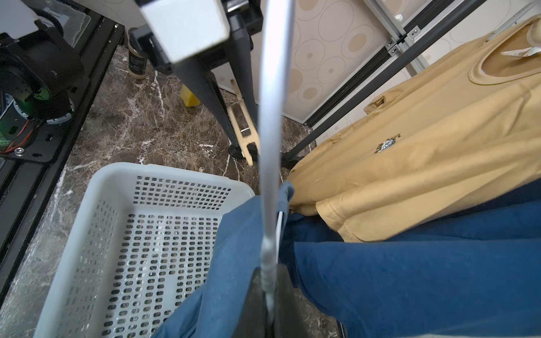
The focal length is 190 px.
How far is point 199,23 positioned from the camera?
0.08 metres

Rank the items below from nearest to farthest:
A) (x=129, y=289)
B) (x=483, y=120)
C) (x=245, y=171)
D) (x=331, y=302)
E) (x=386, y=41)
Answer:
(x=331, y=302), (x=483, y=120), (x=129, y=289), (x=245, y=171), (x=386, y=41)

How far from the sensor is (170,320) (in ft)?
1.00

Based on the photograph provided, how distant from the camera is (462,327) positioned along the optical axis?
0.13 meters

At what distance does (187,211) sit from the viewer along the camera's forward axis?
0.40 m

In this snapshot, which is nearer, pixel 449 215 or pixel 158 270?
pixel 449 215

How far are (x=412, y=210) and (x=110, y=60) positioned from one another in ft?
2.18

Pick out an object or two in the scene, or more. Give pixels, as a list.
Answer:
- white wire hanger [274, 117]

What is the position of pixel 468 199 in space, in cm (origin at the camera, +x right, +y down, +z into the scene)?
(17.4, 2.6, 16.5)

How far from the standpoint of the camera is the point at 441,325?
0.14 m

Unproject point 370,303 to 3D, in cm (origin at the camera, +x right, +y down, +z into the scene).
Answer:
(8.7, 10.8, 16.2)

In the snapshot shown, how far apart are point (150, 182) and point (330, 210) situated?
29.2cm

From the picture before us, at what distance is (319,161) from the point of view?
19.59 inches

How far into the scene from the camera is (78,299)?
23.3 centimetres

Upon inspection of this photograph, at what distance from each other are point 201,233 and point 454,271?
40.2 centimetres

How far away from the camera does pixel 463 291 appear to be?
0.12 meters

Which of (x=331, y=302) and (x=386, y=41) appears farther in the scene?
(x=386, y=41)

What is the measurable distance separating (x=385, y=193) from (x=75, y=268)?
364 mm
